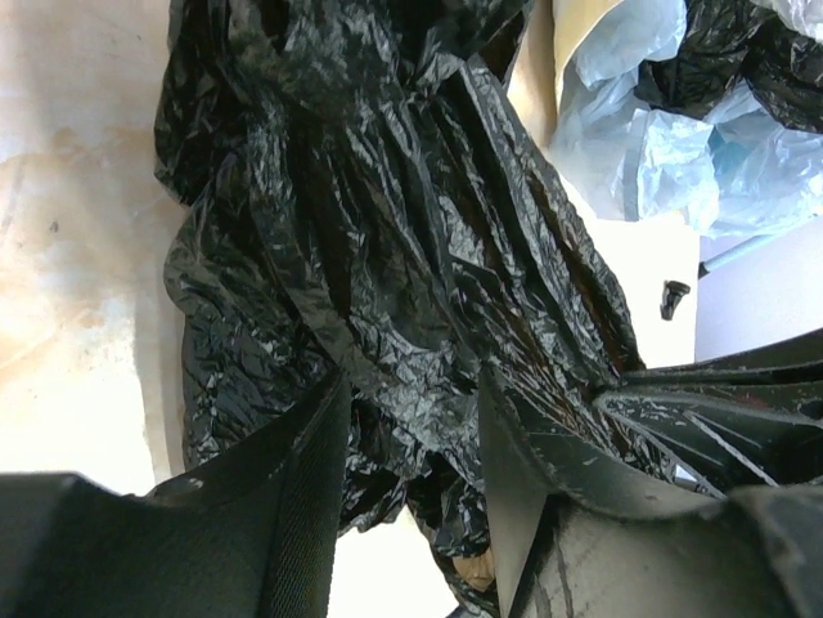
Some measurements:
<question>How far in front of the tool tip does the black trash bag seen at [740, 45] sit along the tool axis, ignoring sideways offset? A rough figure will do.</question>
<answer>about 9 inches</answer>
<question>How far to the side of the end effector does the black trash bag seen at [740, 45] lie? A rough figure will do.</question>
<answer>right 7 inches</answer>
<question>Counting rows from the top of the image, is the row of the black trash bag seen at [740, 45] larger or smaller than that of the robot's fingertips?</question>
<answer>smaller</answer>
